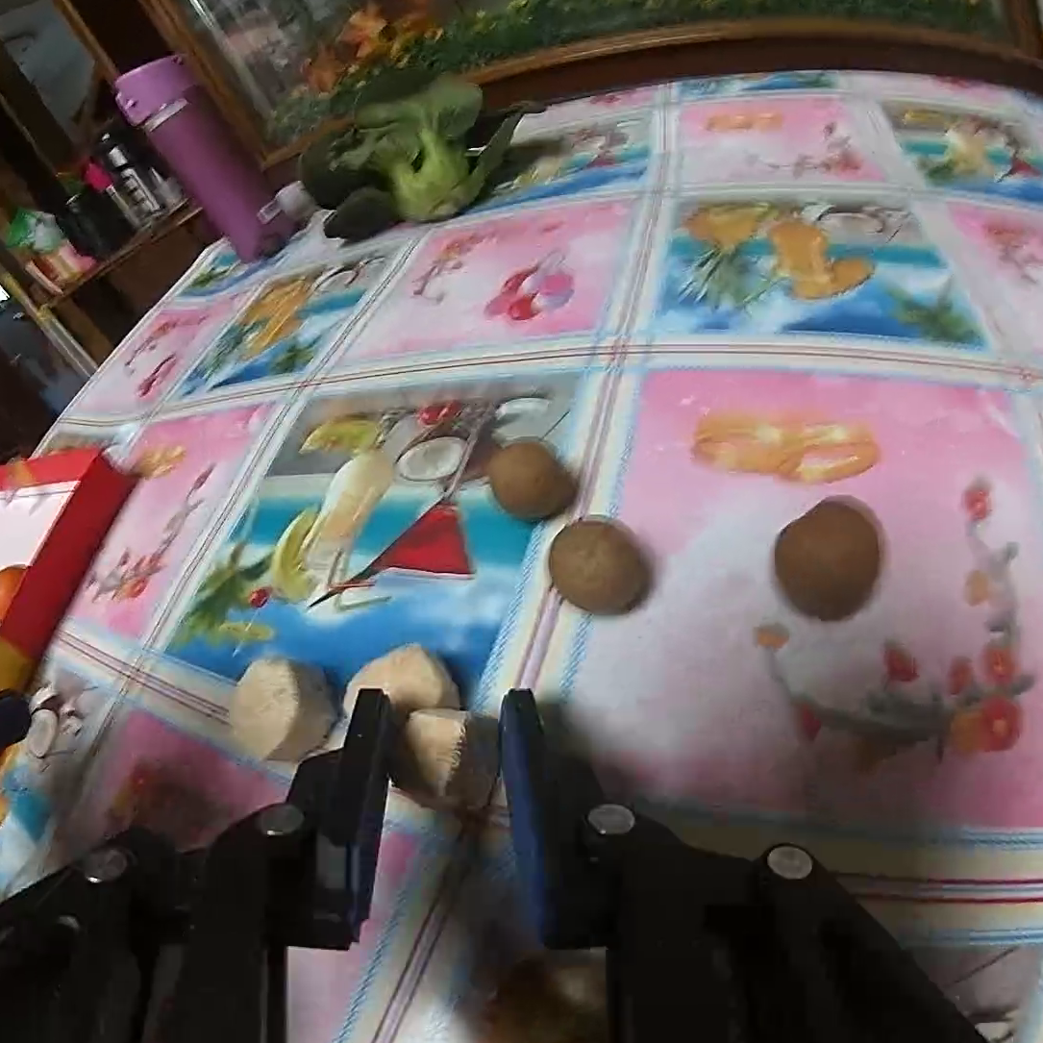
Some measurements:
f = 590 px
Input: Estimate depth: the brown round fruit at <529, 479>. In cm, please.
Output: 14.4 centimetres
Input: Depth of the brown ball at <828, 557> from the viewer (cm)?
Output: 9.9 centimetres
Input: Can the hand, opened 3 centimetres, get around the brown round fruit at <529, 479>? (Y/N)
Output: Y
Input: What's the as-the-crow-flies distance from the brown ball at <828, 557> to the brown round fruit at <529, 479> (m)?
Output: 0.073 metres
